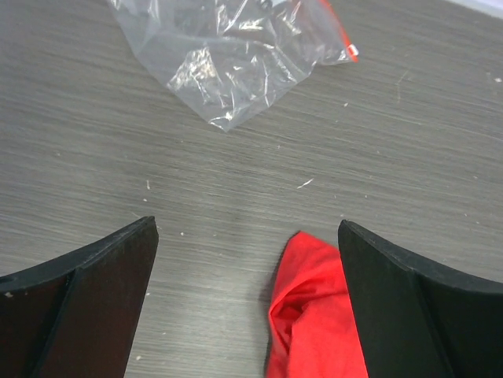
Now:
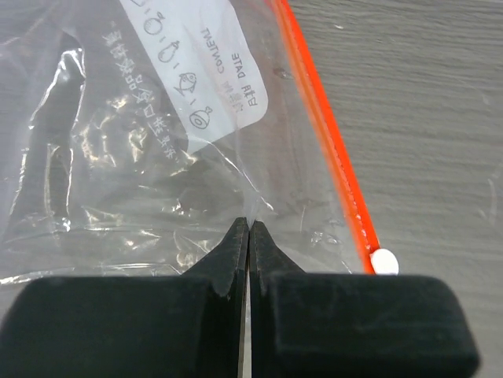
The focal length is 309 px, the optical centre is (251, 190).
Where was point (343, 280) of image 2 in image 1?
on the gripper
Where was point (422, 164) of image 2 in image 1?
[365, 73]
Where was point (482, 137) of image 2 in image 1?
[391, 66]
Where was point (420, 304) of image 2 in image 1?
on the gripper
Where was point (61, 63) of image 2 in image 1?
out of view
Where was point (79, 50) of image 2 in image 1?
out of view
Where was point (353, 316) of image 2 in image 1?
on the gripper
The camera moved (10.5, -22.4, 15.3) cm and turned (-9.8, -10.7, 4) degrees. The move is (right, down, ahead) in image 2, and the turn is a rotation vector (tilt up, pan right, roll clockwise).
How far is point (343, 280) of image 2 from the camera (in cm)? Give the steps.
In image 1: it moves with the camera, so can't triangulate
Estimated depth ≈ 3.4 cm
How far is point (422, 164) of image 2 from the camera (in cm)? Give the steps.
In image 1: (365, 73)
Lens distortion: small
Without the rotation = (365, 73) rotated by (9.8, 10.7, -4) degrees = (439, -20)
Shift in y = -20 - 164 = -184 px
Pixels from centre = -20 - 190 = -210 px
Depth = (focal length * move down - pixels from centre * move ahead) / shift = (309 * (-22.4) - (-210) * 15.3) / (-184) = (-6921.6 - (-3213)) / (-184) = -3708.6 / (-184) = 20.2 cm
